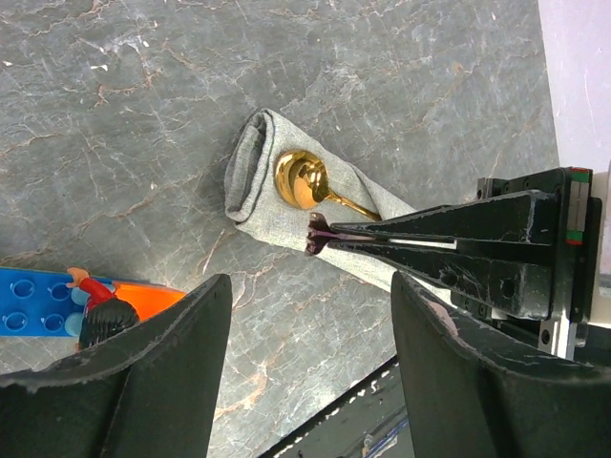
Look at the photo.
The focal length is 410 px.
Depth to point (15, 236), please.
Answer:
22.0 centimeters
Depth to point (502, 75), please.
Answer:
54.1 centimeters
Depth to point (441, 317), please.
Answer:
9.9 centimeters
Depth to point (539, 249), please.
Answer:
16.1 centimeters
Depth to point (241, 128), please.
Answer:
30.2 centimeters
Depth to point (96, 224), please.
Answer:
24.4 centimeters
